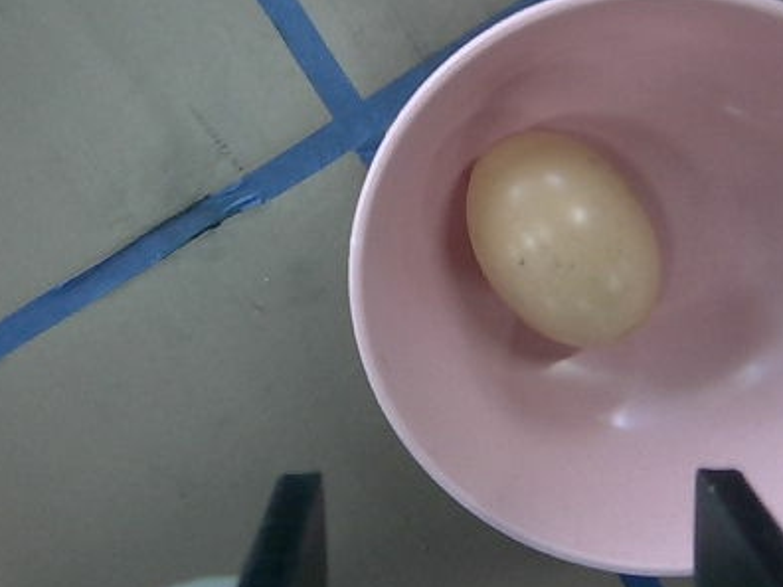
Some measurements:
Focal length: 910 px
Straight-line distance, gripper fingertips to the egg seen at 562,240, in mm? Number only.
82
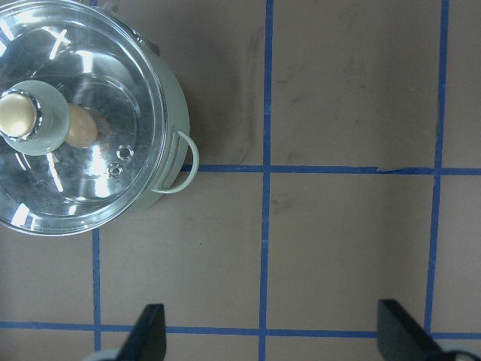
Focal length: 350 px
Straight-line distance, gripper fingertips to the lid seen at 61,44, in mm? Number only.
393
